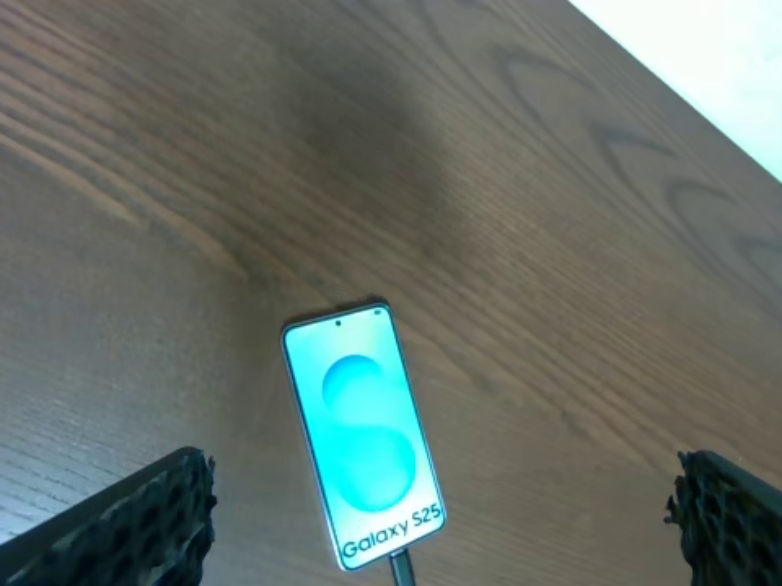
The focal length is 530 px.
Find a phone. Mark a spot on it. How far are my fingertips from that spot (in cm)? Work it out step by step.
Where the fingertips would meet: pixel (437, 481), depth ≈ 9.5 cm
Phone: pixel (360, 417), depth ≈ 31.6 cm
Ahead = object depth - fingertip depth = 31.6 - 9.5 = 22.1 cm
Right of the fingertips ≈ -4.8 cm
Down from the fingertips ≈ 4.0 cm
Total distance = sqrt(ahead^2 + right^2 + down^2) = sqrt(22.1^2 + (-4.8)^2 + 4.0^2) = 23.0 cm
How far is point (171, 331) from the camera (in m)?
0.285
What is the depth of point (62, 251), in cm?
26.8
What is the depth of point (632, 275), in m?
0.450
